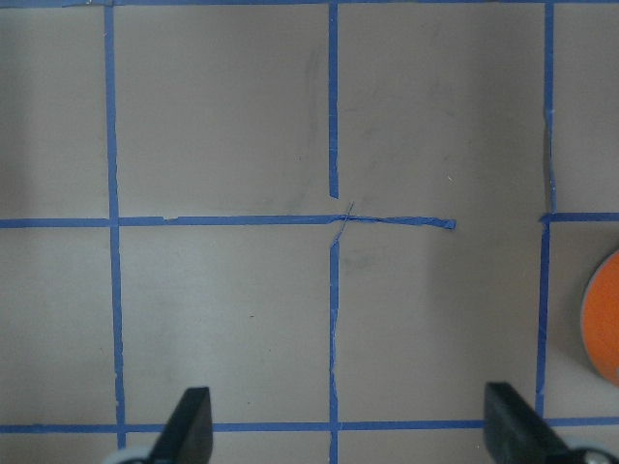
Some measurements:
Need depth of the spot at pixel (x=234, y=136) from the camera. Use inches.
about 19 inches

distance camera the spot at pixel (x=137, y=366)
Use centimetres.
about 51 centimetres

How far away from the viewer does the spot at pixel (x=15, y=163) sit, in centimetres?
about 49 centimetres

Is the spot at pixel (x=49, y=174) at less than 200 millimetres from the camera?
no

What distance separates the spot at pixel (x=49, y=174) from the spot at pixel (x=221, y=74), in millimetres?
about 218 millimetres

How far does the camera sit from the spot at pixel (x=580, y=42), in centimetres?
about 49 centimetres

